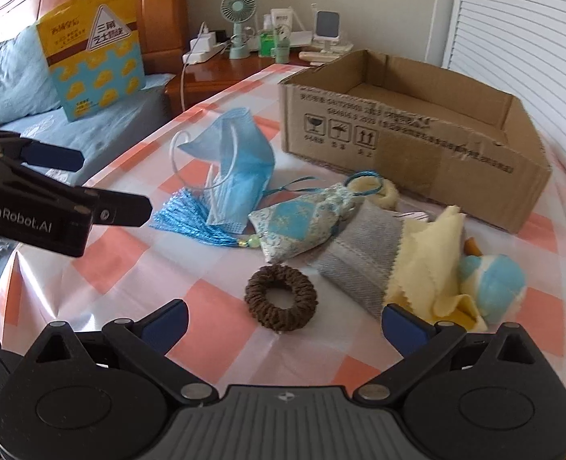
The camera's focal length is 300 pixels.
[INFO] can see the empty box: Yes
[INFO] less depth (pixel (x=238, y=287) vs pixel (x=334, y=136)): pixel (x=238, y=287)
